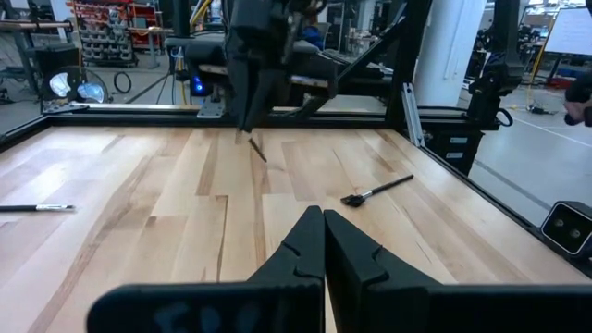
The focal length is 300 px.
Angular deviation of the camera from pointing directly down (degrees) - 64 degrees
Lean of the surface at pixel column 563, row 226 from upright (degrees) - 3 degrees
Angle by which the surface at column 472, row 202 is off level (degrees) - 0 degrees
